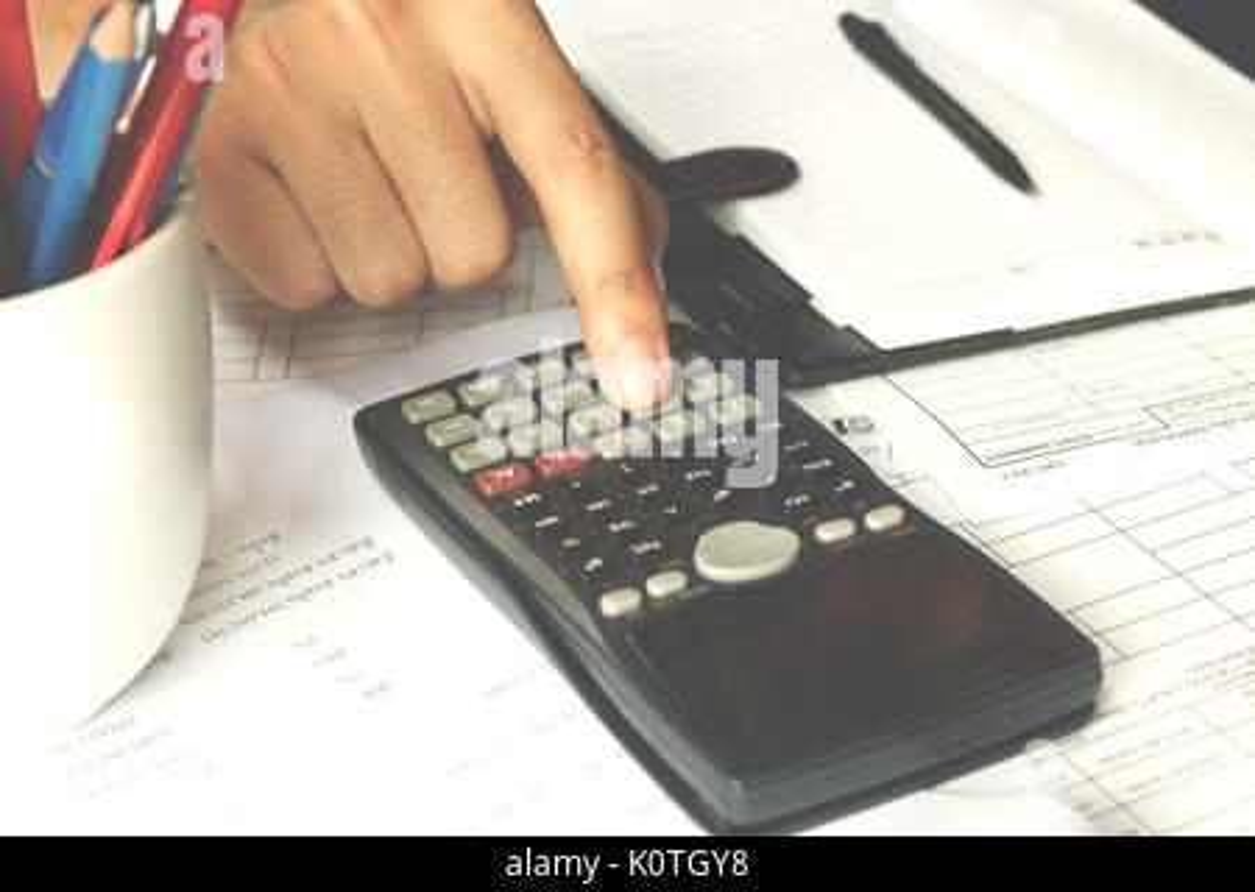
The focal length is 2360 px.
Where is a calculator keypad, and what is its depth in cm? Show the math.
Location: (648, 480)
Endpoints: (402, 413), (899, 531)
Size in the image = sqrt((899 - 402)^2 + (531 - 413)^2) = 511 px
Actual size ≈ 10.1 cm
Distance = focal length * actual size / size in the image = 2360 * 10.1 / 511 = 46.6 cm
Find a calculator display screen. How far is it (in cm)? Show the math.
Location: (849, 653)
Endpoints: (659, 681), (1055, 625)
Size in the image = sqrt((1055 - 659)^2 + (681 - 625)^2) = 400 px
Actual size ≈ 7.2 cm
Distance = focal length * actual size / size in the image = 2360 * 7.2 / 400 = 42.5 cm
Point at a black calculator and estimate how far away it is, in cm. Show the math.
Location: (729, 583)
Endpoints: (372, 405), (1058, 734)
Size in the image = sqrt((1058 - 372)^2 + (734 - 405)^2) = 761 px
Actual size ≈ 14.3 cm
Distance = focal length * actual size / size in the image = 2360 * 14.3 / 761 = 44.3 cm
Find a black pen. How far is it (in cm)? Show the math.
Location: (935, 98)
Endpoints: (843, 15), (1036, 193)
Size in the image = sqrt((1036 - 843)^2 + (193 - 15)^2) = 263 px
Actual size ≈ 6.9 cm
Distance = focal length * actual size / size in the image = 2360 * 6.9 / 263 = 61.9 cm
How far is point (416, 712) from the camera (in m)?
0.437
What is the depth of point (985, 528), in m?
0.480
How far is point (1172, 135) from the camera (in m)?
0.589
